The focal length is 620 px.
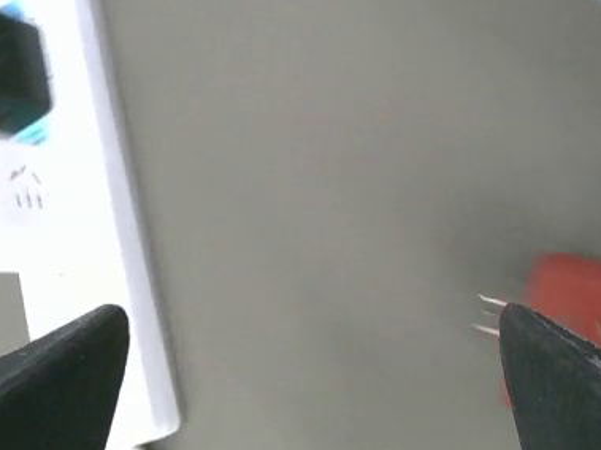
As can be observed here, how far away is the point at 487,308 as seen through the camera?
0.269m

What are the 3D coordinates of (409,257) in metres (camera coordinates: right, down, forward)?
(0.051, 0.015, 0.289)

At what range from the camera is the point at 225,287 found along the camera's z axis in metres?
0.340

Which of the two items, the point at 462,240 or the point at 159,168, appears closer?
the point at 462,240

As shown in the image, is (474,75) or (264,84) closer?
(474,75)

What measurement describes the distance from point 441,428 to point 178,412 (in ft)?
0.474

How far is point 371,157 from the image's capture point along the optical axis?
302 millimetres

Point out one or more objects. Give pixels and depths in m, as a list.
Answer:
- strip (83, 211): 0.357 m

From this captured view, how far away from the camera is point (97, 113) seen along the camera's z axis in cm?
36.0

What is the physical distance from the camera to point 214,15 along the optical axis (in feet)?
1.173

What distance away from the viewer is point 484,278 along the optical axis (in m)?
0.271

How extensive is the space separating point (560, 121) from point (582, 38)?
0.036 meters

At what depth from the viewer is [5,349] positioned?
431 millimetres

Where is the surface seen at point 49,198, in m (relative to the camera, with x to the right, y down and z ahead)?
(-0.146, -0.015, 0.368)

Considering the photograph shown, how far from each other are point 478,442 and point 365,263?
9.5 cm

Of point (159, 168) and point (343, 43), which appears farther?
point (159, 168)

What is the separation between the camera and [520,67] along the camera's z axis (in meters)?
0.269

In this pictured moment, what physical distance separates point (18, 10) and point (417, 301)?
0.308 meters
